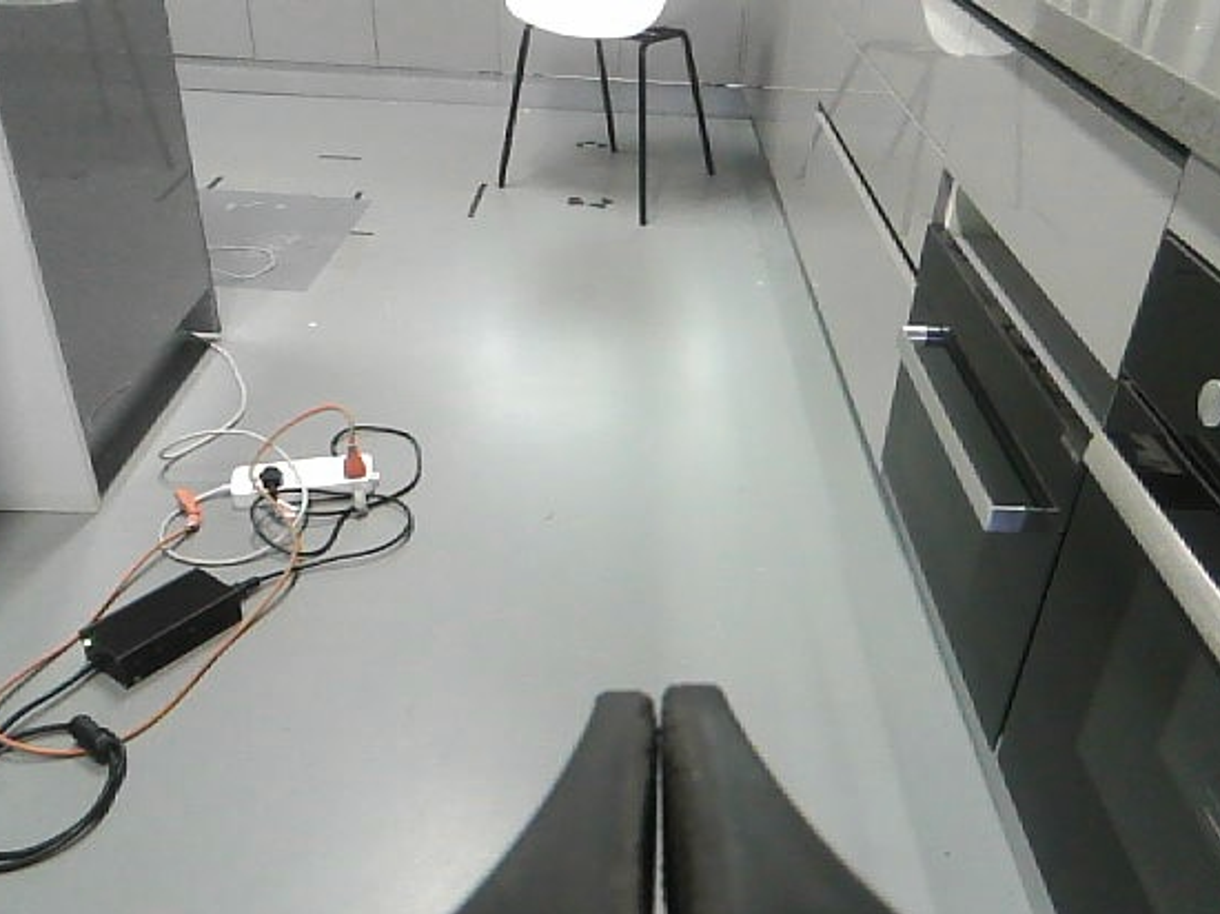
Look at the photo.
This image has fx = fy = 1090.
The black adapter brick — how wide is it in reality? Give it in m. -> 0.09m
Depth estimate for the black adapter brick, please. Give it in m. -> 1.41m
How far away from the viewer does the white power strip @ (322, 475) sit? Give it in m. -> 1.73m
